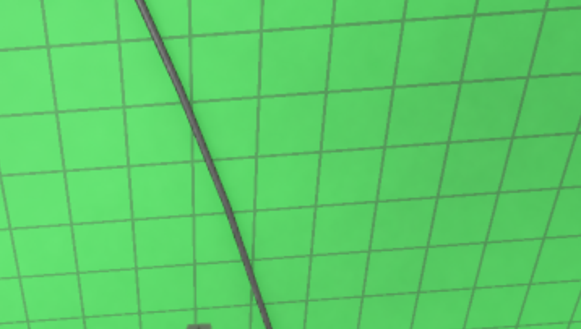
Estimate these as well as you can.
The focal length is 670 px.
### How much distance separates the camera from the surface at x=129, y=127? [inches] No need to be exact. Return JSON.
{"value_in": 10}

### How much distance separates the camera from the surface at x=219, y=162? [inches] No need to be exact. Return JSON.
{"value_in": 10}

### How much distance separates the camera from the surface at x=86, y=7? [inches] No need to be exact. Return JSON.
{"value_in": 9}

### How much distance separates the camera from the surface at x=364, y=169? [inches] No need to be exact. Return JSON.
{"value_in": 11}

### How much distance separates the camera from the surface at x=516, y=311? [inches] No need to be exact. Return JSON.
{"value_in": 13}

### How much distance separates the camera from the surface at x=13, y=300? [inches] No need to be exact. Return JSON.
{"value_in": 11}

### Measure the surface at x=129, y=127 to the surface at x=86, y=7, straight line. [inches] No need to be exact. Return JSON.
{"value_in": 2}

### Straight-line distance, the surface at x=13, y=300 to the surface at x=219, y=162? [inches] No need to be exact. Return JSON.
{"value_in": 4}

